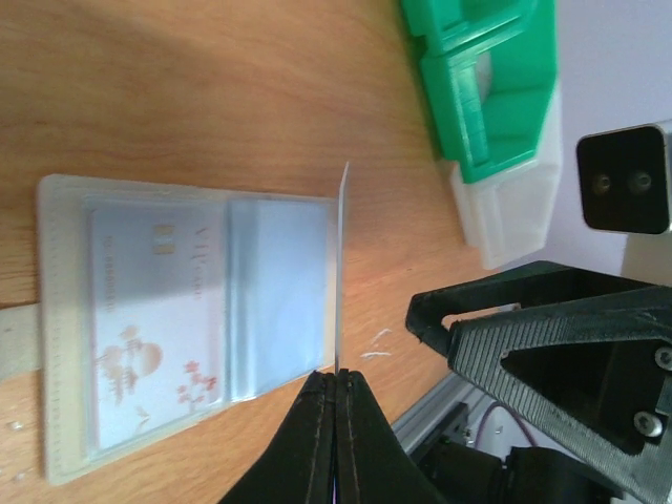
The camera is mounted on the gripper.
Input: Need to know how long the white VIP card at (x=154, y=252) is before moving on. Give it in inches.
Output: about 3.5 in
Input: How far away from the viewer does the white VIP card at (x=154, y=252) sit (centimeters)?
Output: about 15.6 cm
